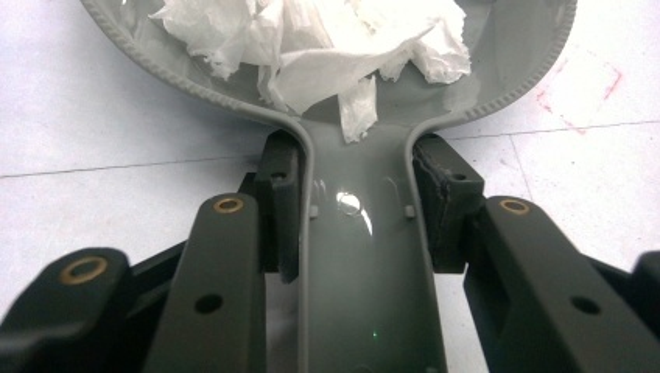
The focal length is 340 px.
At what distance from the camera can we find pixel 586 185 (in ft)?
0.411

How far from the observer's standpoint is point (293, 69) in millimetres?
108

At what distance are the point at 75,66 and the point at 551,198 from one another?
17.2 centimetres

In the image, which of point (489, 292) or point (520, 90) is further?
point (520, 90)

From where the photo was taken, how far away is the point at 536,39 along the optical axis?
0.387 ft

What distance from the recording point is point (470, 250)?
0.271 ft

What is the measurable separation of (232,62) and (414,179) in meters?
0.071

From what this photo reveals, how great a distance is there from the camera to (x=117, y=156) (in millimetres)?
105

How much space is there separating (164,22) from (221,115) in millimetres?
36

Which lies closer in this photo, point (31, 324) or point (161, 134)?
point (31, 324)

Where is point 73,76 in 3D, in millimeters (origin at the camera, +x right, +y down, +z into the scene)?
(-85, -36, 111)

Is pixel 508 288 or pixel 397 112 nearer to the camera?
pixel 508 288

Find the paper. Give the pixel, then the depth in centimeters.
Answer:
(327, 47), 10.9 centimeters

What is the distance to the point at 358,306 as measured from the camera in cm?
8.3

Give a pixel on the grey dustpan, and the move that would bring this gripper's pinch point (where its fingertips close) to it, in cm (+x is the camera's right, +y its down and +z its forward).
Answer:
(366, 257), offset (0.5, 2.3, -1.9)

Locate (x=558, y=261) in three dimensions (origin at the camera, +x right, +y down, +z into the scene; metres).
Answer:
(0.042, 0.014, 0.062)

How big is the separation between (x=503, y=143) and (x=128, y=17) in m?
0.134

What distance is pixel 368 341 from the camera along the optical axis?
3.10 inches

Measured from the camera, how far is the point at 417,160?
0.095 metres
